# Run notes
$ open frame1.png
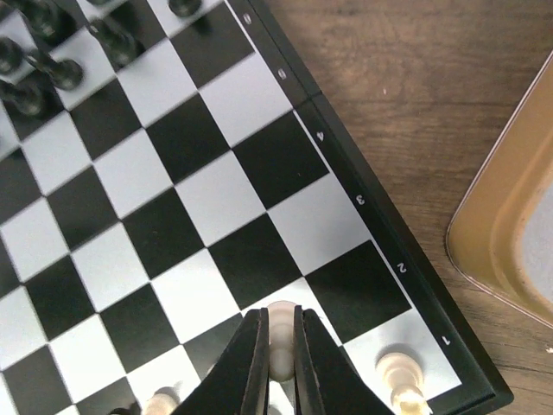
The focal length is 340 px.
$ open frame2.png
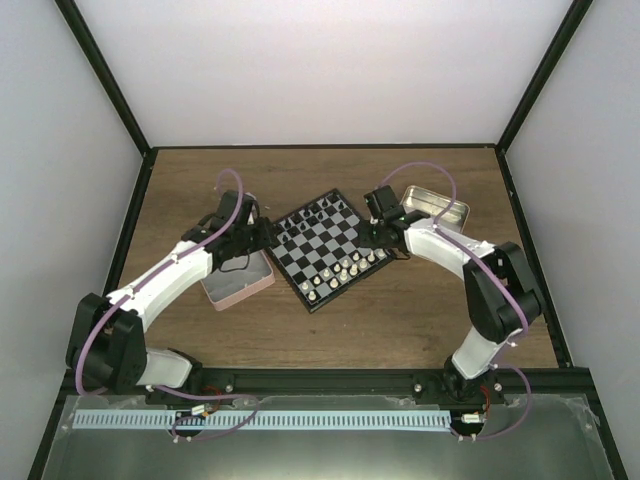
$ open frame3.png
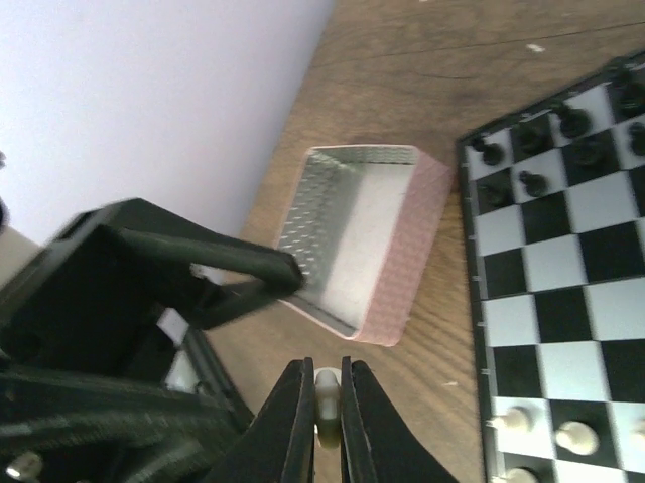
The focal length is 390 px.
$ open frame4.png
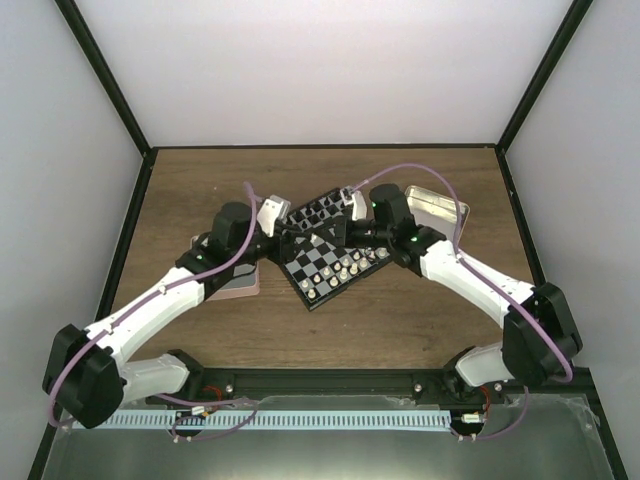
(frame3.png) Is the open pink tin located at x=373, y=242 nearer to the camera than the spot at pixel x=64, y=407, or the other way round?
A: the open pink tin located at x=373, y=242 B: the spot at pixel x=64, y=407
B
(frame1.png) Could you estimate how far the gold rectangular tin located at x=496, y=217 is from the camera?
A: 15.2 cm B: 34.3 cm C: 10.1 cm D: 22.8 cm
C
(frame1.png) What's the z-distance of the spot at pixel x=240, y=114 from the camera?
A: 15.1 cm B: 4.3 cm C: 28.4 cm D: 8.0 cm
A
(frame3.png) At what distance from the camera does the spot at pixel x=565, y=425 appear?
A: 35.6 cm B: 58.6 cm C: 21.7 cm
C
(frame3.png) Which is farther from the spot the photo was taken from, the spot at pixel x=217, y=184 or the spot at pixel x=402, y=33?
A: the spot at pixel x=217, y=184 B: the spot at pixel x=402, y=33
A
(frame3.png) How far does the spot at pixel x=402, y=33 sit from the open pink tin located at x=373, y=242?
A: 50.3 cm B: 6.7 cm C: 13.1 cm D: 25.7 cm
D
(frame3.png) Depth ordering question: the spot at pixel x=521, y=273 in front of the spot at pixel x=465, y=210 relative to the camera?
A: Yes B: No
A
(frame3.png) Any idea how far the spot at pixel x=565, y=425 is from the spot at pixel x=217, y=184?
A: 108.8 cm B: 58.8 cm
B
